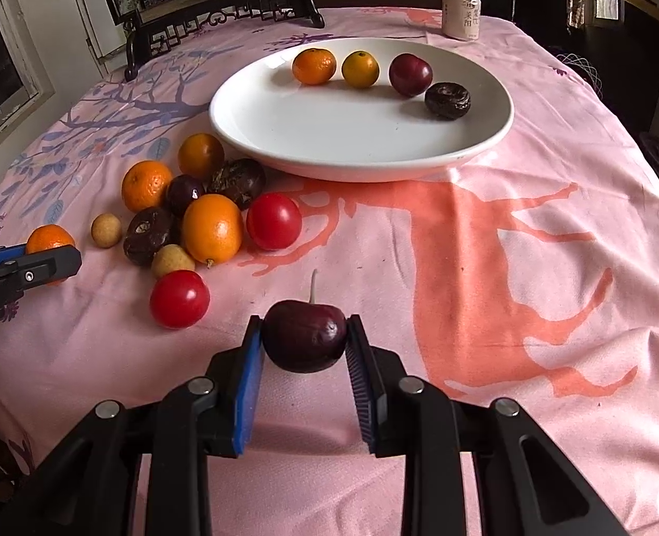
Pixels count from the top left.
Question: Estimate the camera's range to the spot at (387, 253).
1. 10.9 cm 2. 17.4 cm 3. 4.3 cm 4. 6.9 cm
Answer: 2

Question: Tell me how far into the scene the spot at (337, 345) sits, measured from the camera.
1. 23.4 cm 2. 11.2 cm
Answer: 2

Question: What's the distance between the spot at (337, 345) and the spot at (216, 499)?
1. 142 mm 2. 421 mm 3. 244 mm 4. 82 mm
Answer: 4

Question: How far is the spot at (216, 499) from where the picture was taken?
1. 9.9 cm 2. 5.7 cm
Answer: 1

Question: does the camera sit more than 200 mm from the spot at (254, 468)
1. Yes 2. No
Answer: 2

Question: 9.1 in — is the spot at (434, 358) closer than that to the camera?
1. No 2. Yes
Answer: 2

